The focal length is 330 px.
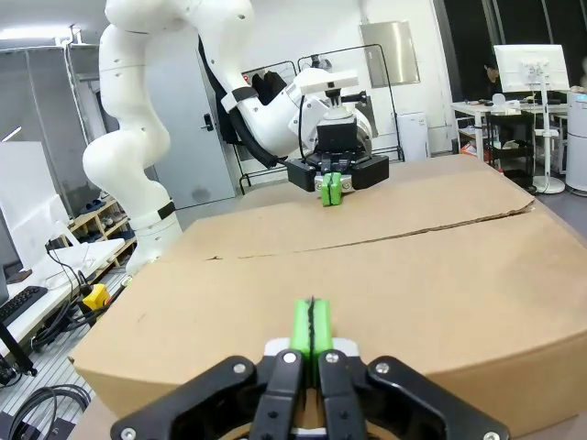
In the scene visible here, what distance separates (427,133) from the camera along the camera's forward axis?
3.66 m

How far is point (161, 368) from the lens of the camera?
151 mm

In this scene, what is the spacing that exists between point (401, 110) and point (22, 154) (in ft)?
12.16

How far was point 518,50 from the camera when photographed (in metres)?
1.90

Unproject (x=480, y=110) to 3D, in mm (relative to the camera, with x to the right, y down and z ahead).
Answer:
(1546, -977, 2281)

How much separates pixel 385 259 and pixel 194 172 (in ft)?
13.01

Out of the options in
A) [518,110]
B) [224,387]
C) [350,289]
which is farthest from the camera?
[518,110]

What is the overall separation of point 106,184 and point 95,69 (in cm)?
374.3

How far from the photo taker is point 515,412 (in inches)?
5.22

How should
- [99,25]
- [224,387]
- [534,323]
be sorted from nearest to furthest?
[224,387] < [534,323] < [99,25]

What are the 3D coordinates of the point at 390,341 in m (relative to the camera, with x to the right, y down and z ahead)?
(0.043, 0.051, 0.137)

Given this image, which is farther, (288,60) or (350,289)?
(288,60)

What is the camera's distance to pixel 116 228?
9.470ft

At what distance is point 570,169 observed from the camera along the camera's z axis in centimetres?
202.4

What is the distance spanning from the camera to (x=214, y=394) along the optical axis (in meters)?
0.09

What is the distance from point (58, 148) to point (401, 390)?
138.75 inches

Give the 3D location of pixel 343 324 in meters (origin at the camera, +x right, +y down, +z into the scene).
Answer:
(0.025, 0.047, 0.155)

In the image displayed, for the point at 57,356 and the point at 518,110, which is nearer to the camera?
the point at 57,356

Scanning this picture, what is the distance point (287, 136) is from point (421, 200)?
301 mm

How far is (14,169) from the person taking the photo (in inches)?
28.39

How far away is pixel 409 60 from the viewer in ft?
10.85

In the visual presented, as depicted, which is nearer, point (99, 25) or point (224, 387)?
point (224, 387)

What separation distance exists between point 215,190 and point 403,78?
2.65 meters
